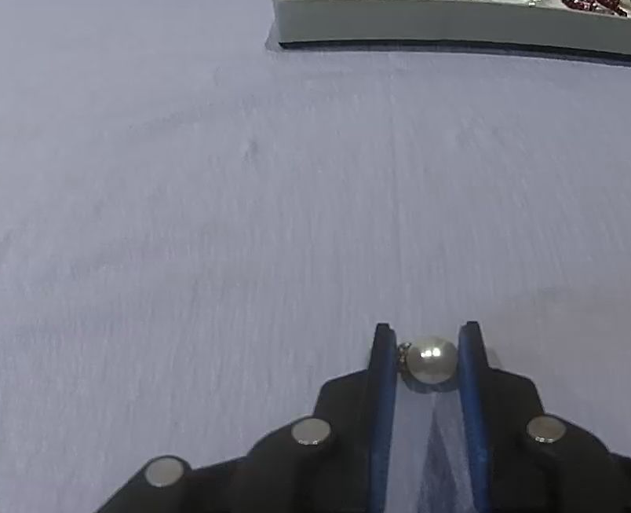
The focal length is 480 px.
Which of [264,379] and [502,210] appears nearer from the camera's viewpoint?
[264,379]

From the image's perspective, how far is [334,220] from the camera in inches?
6.56

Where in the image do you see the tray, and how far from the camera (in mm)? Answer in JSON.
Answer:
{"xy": [508, 26], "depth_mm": 201}

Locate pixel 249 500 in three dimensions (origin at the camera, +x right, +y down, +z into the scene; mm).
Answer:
(-12, 38, 69)

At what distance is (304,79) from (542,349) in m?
0.155

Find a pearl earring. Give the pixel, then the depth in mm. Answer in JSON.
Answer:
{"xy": [427, 360], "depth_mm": 130}

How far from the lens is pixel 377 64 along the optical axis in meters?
0.215

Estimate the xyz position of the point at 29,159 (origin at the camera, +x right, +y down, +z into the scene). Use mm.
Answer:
(-147, -44, 209)

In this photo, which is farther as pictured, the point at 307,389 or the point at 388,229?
the point at 388,229

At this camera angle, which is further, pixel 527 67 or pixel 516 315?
pixel 527 67

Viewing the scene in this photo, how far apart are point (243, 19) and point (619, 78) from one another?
0.211 m

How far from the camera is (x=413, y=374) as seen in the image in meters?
0.130

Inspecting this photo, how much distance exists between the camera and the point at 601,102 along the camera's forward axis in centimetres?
18.9

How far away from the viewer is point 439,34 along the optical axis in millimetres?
212

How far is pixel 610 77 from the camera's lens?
0.654 feet

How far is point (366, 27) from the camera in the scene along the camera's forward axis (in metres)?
0.213

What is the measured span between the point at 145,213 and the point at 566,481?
0.164m

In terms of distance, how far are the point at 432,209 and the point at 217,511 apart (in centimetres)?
12.3

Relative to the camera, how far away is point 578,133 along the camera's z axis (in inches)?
7.01
